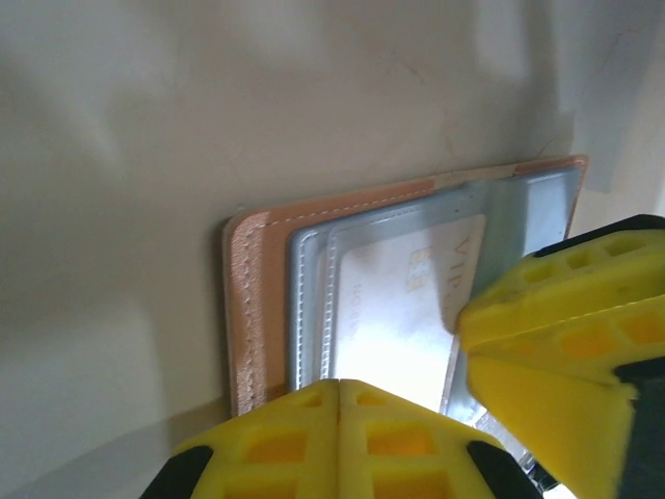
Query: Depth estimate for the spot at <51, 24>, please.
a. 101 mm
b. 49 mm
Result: b
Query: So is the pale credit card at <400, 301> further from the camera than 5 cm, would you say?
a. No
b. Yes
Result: b
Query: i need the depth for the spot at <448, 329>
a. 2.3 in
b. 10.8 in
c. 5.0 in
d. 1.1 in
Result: c
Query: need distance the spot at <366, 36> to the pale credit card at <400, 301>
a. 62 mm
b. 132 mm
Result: a
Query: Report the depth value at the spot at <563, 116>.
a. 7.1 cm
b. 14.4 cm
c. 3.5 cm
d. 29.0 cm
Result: b
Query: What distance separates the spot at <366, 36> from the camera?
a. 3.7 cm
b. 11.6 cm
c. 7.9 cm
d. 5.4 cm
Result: c
